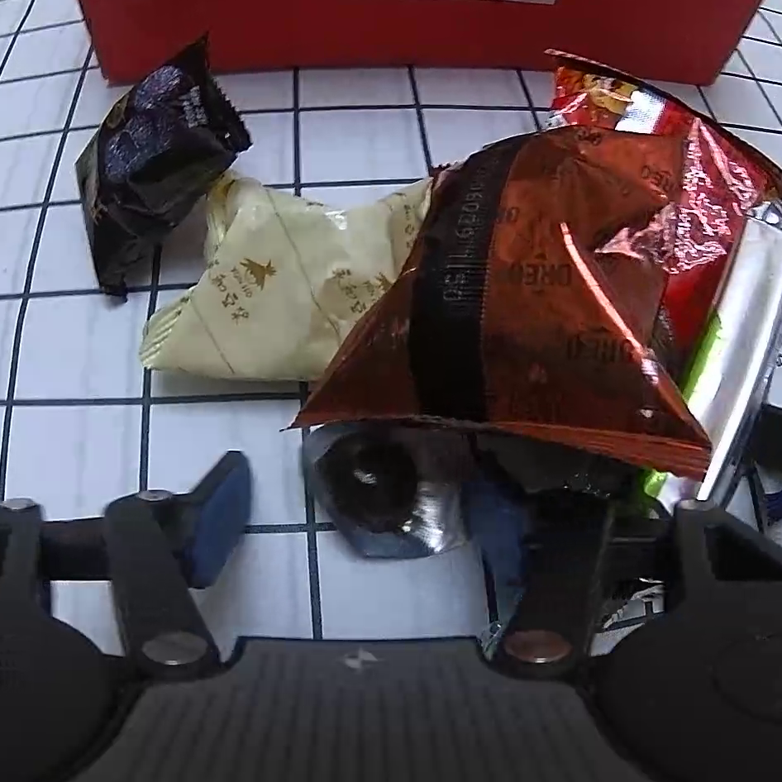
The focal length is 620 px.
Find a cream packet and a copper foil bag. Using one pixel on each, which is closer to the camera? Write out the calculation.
Cream packet: at (282, 297), depth ≈ 15.6 cm
Copper foil bag: at (530, 305), depth ≈ 11.0 cm
Comparison: 11.0 < 15.6
Answer: copper foil bag
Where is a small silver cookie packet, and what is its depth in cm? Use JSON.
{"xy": [389, 495], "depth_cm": 15.2}
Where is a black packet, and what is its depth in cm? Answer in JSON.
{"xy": [158, 164], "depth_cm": 16.1}
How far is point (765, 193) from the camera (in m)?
0.165
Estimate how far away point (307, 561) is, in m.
0.158
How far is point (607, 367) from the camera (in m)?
0.102
